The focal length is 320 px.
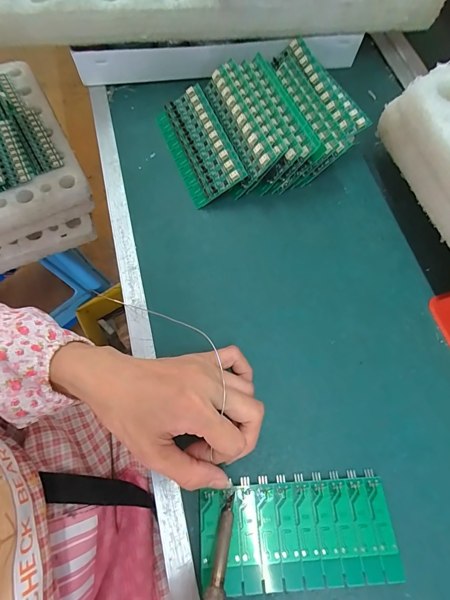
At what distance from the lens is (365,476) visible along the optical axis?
0.814ft

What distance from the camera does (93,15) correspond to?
0.311 metres

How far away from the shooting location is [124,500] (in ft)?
1.046

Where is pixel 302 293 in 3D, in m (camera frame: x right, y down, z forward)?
(0.075, -0.006, 0.306)

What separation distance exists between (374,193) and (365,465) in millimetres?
273

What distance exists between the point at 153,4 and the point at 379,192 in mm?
307

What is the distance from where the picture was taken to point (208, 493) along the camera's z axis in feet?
0.786

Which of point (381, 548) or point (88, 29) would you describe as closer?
point (381, 548)

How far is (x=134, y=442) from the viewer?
0.701 feet

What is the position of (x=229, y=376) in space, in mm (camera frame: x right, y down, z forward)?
(4, 59, 246)

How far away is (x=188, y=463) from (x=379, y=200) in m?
0.320

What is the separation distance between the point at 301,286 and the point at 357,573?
0.222 m

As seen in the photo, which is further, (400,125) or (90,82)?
(90,82)

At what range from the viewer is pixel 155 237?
32.2 centimetres

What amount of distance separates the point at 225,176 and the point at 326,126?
116 mm

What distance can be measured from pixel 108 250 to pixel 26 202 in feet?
2.010

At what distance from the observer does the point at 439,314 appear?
29.6 cm

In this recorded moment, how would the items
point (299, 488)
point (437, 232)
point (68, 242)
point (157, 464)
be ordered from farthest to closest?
point (68, 242) > point (437, 232) > point (299, 488) > point (157, 464)

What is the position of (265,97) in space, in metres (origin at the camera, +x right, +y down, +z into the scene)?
(0.042, -0.211, 0.330)

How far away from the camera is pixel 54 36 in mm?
331

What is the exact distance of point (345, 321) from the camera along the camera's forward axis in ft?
0.966

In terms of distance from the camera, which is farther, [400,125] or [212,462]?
[400,125]

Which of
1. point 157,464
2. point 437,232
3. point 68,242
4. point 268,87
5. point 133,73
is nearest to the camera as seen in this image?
point 157,464
